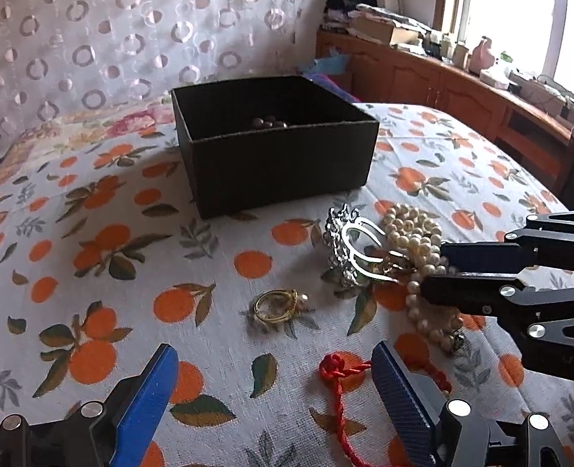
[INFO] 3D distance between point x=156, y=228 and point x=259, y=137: 3.4 inches
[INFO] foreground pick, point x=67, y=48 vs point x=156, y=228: point x=156, y=228
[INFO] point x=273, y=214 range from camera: 8.0 inches
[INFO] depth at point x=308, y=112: 10.8 inches
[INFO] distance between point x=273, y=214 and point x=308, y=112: 5.1 inches
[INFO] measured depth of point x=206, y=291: 6.1 inches
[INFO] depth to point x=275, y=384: 4.7 inches
